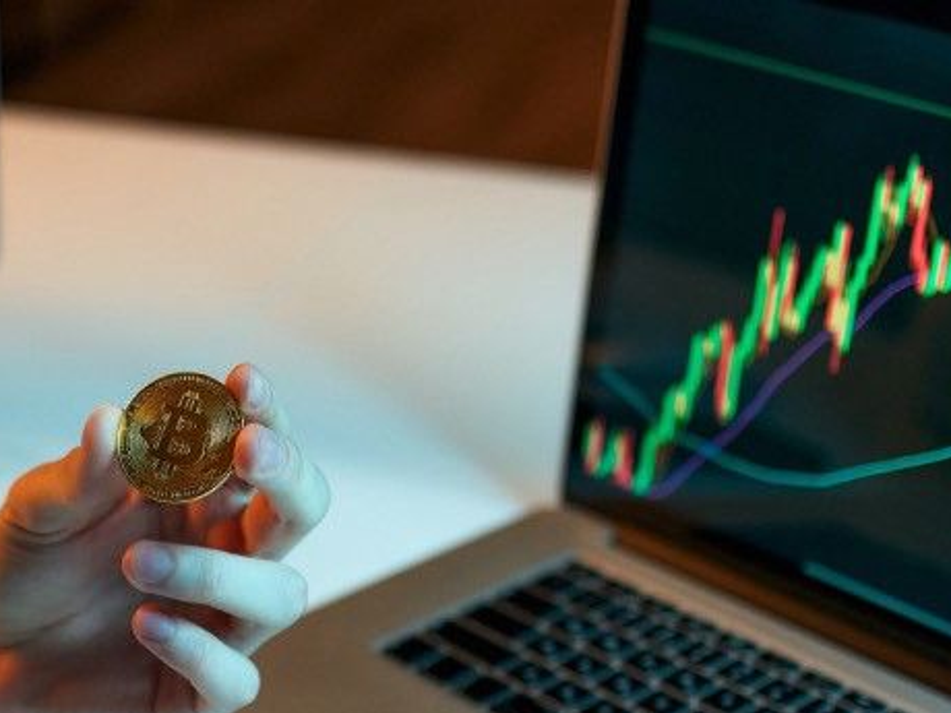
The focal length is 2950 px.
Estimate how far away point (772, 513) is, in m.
1.050
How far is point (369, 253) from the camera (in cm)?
136.7
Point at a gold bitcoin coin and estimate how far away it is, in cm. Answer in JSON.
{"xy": [178, 437], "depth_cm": 91.6}
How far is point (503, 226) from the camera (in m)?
1.387
